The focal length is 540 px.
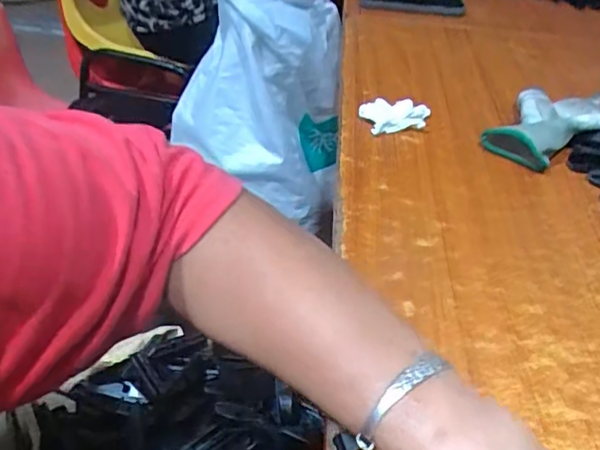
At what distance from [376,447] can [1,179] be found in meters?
0.18

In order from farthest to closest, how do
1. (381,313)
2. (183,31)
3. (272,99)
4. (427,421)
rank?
(183,31), (272,99), (381,313), (427,421)

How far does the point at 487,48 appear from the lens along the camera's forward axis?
2.555 ft

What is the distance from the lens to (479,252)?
17.51 inches

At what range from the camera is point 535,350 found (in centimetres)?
36.9

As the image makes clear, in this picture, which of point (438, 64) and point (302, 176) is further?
point (302, 176)

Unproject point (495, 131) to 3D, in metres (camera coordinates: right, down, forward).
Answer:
(0.203, -0.097, 0.559)

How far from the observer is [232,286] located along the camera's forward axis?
0.27 metres

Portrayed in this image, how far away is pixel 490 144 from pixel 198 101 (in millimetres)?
497

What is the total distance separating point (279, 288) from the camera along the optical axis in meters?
0.27

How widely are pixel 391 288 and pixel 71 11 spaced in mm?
1024

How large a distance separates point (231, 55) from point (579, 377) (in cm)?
65.0

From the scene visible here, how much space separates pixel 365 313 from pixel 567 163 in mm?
394

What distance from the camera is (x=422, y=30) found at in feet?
2.71

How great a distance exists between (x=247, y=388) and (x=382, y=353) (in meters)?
0.54

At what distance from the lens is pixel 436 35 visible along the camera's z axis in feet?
2.66

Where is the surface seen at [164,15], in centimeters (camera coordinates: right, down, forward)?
(-27.4, -42.3, 110.8)

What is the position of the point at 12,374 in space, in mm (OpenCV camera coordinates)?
(-124, 65, 240)

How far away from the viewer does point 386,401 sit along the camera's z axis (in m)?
0.23

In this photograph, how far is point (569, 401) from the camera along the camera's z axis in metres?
0.34

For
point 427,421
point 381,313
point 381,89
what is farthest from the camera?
point 381,89

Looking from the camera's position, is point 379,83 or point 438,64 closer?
point 379,83

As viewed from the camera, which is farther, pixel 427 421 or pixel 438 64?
pixel 438 64
